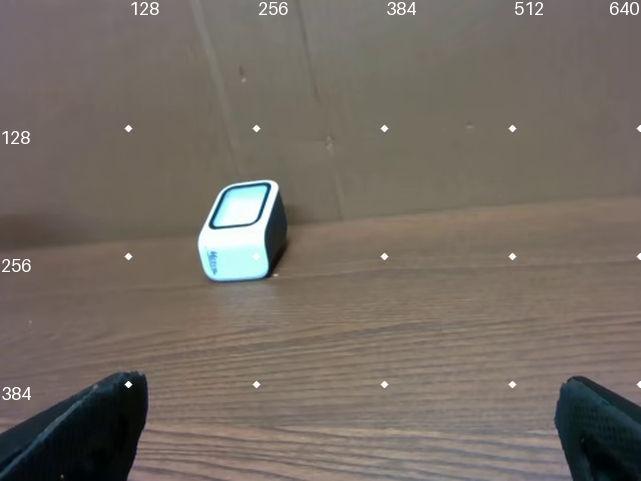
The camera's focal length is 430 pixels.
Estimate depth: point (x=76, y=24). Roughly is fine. 64 cm
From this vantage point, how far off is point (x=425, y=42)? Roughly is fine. 52 cm
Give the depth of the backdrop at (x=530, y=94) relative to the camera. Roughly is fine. 52 cm
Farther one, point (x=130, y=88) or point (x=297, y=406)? point (x=130, y=88)
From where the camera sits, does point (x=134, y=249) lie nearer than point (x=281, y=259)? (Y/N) N
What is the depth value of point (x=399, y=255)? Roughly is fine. 52 cm
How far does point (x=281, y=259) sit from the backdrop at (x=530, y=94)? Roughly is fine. 38 cm
